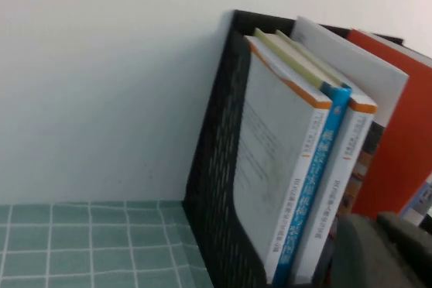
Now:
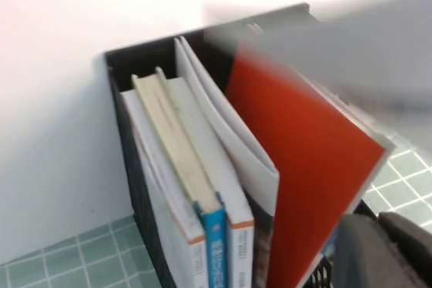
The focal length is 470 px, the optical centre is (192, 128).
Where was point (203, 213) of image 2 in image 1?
[333, 87]
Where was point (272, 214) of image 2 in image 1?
[384, 126]
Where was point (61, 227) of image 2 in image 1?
[117, 182]
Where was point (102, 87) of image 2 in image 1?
[216, 41]
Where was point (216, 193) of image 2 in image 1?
[341, 84]
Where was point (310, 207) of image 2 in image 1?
[393, 178]
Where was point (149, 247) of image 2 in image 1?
[201, 219]
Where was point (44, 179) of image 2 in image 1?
[130, 115]
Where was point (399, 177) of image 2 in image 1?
out of view
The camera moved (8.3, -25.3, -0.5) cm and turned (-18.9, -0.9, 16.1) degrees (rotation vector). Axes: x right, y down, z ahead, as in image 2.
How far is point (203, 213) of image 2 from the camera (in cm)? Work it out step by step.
In image 1: (333, 87)
Lens distortion: small
Without the rotation = (333, 87) rotated by (18.9, 0.9, -16.1) degrees = (314, -124)
Shift in y = -124 - 213 = -337 px
Pixels from centre = -124 - 128 = -252 px
Depth = (focal length · move down - pixels from centre · move ahead) / shift = (470 · (-25.3) - (-252) · (-0.5)) / (-337) = (-11891 - 126) / (-337) = -12017 / (-337) = 35.7 cm
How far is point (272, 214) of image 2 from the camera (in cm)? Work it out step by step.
In image 1: (384, 126)
Lens distortion: small
Without the rotation = (384, 126) rotated by (18.9, 0.9, -16.1) degrees = (376, -95)
Shift in y = -95 - 214 = -309 px
Pixels from centre = -95 - 128 = -223 px
Depth = (focal length · move down - pixels from centre · move ahead) / shift = (470 · (-25.3) - (-223) · (-0.5)) / (-309) = (-11891 - 111.5) / (-309) = -12002.5 / (-309) = 38.8 cm
